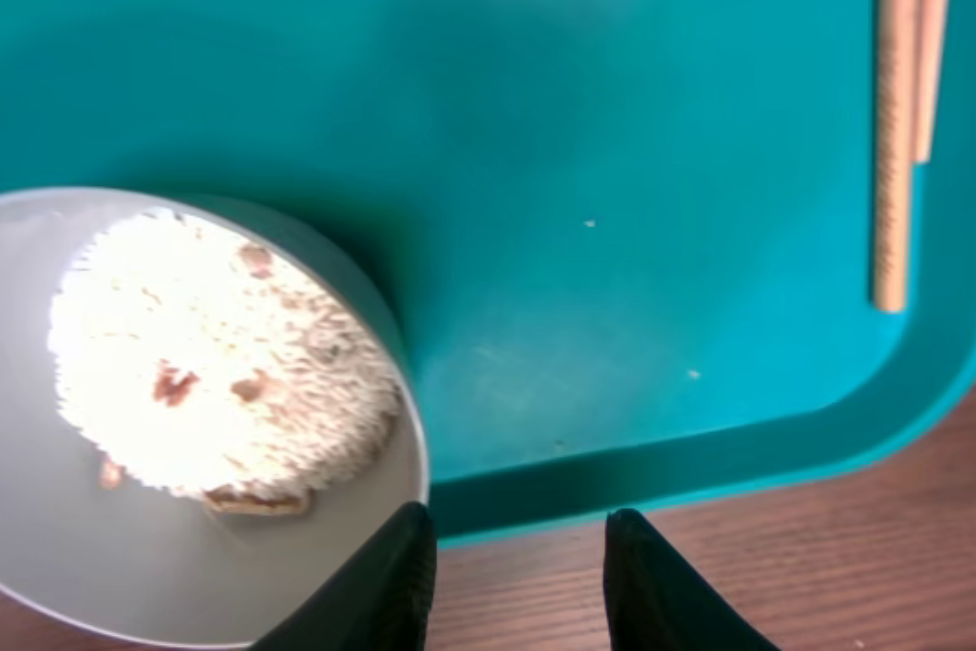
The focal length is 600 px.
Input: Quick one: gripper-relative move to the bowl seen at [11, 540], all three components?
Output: Left by 0.127 m, down by 0.041 m, forward by 0.037 m
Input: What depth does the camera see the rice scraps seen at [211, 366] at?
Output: About 0.151 m
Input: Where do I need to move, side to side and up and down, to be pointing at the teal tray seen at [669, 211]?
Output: Right by 0.040 m, up by 0.030 m
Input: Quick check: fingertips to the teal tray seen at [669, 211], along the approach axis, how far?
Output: About 0.083 m
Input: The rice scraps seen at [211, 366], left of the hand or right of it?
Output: Left
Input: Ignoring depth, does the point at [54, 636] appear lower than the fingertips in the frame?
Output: Yes
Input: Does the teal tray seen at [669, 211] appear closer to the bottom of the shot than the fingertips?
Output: No
